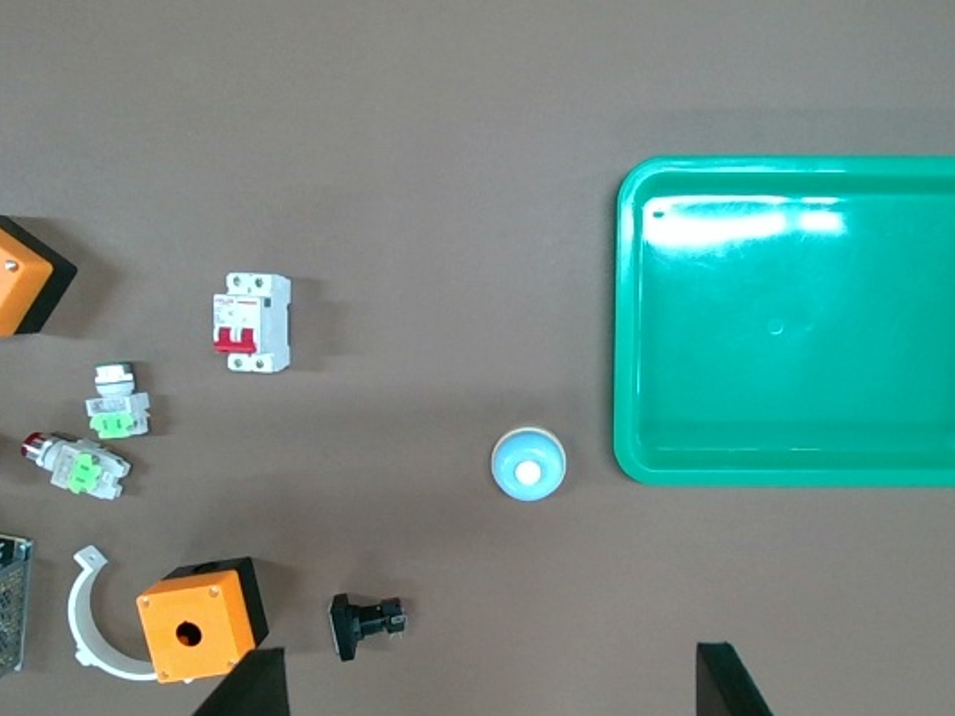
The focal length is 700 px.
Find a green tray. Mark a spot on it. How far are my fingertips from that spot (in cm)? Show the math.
Where the fingertips would meet: at (491, 657), depth ≈ 16.4 cm
Green tray: at (823, 311), depth ≈ 57.7 cm
Forward = object depth − fingertip depth = 57.7 − 16.4 = 41.3 cm
Right of the fingertips ≈ 24.9 cm
Down from the fingertips ≈ -13.8 cm
Total distance = √(forward² + right² + down²) = √(41.3² + 24.9² + (-13.8)²) = 50.2 cm
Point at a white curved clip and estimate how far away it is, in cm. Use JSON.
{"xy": [92, 648], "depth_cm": 61.7}
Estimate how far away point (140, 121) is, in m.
0.566
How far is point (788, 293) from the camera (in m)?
0.576
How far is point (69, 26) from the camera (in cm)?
55.5
